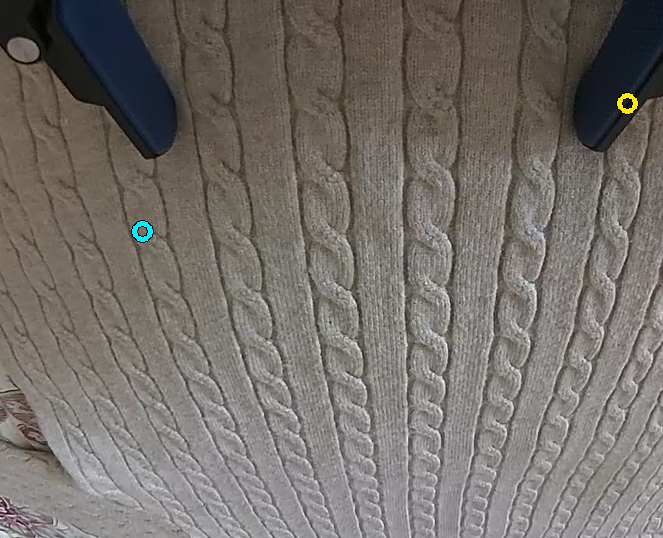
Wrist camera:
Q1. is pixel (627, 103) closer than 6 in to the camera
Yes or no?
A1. yes

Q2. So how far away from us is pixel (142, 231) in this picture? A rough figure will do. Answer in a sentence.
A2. That's 5 in.

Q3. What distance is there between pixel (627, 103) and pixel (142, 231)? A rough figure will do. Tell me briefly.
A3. Approximately 5 in.

